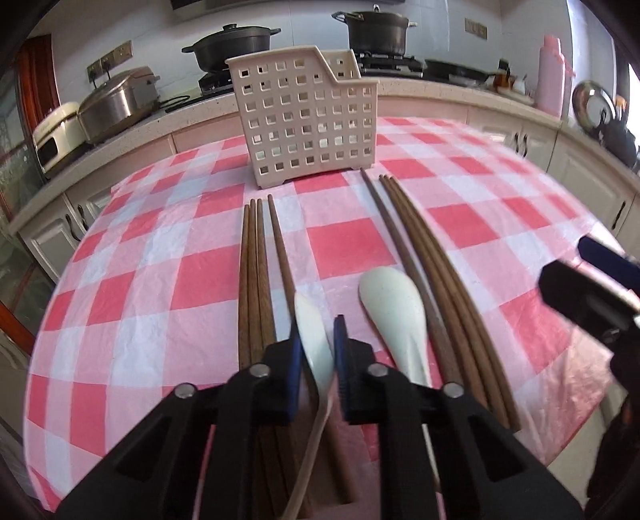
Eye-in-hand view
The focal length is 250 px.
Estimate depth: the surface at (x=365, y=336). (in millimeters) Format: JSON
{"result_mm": 134}
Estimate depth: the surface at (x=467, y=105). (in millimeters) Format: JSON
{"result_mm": 465}
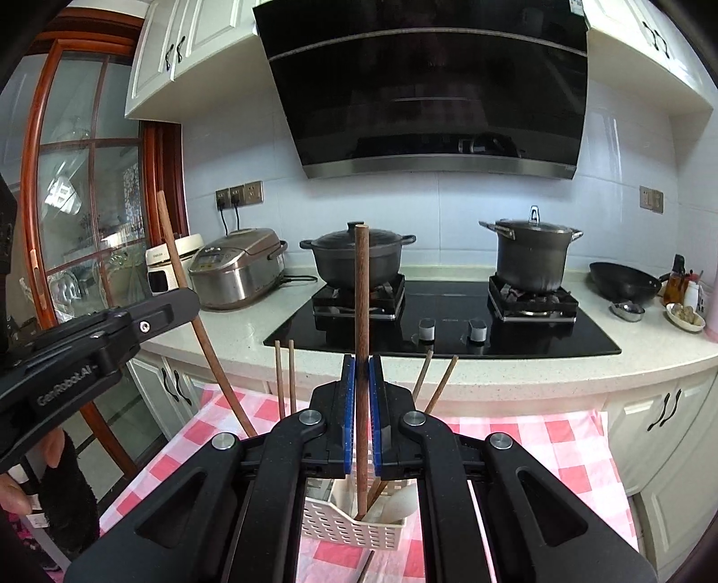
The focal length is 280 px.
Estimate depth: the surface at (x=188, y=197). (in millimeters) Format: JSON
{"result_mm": 1111}
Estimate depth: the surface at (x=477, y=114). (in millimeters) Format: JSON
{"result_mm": 591}
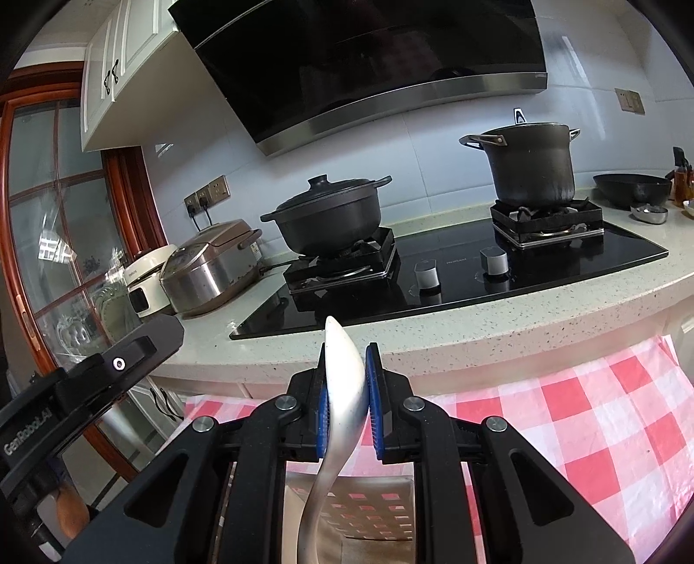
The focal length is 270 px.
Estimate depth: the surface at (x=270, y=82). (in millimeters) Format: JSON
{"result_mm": 538}
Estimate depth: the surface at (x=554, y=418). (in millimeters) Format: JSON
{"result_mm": 201}
